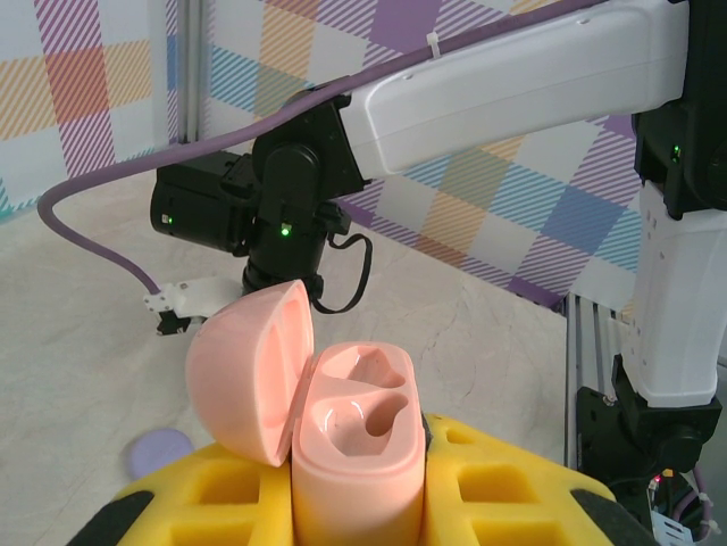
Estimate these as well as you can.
> What is the distance between the camera and the spot at <717, 188> in m? Round it. Reply in plain English.
The camera is 0.24 meters from the spot at <717, 188>.
> How far is the spot at <461, 330> from me, looking through this camera in m? Round it. Reply in plain English.
0.60 meters, roughly.
> The spot at <598, 185> — depth in m? Round it. Reply in plain English.
It's 0.64 meters away.
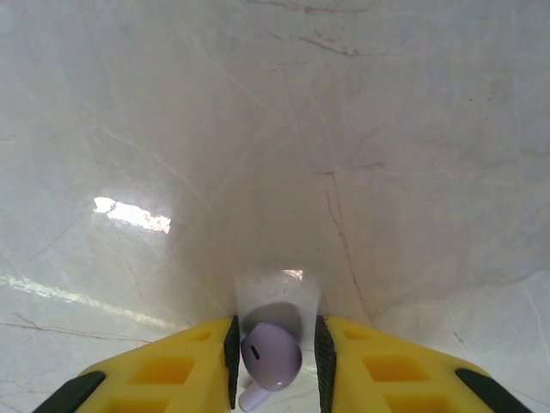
> What is the distance between the camera and the spot at <204, 201> in m? Round it. Reply in plain English.
The camera is 0.08 meters from the spot at <204, 201>.
> How far is the spot at <376, 312> from me, looking through this camera in m? Round it. Reply in plain English.
0.09 meters, roughly.
> The spot at <443, 311> — depth in m? Round it. Reply in plain English.
It's 0.09 meters away.
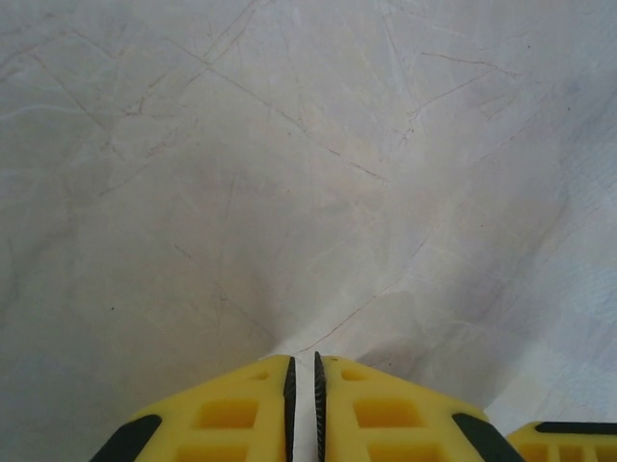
> What is the distance between the camera and the spot at <86, 331> in m? Round it. Reply in plain English.
The camera is 0.07 meters from the spot at <86, 331>.
> How far is the spot at <420, 271> from me, looking through this camera in m? Round it. Reply in plain English.
0.13 meters, roughly.
> The spot at <563, 136> — depth in m? Round it. Reply in plain English.
It's 0.18 meters away.
